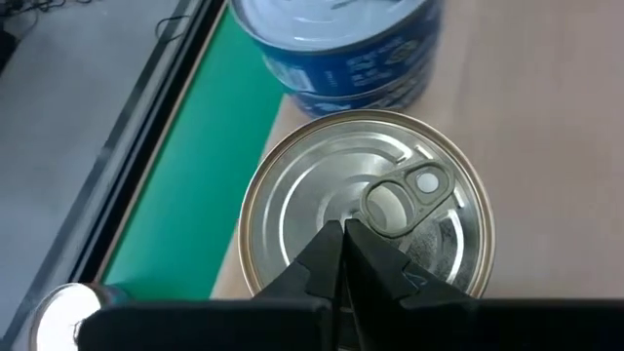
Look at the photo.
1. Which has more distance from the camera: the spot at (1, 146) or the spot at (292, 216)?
the spot at (1, 146)
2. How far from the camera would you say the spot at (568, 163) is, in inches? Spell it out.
five inches
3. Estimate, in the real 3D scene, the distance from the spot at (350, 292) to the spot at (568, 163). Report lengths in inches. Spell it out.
four inches
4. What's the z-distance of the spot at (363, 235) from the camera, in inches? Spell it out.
four inches
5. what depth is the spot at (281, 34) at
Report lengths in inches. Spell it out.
four inches
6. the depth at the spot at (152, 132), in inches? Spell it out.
fifteen inches
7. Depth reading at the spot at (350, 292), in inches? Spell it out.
four inches
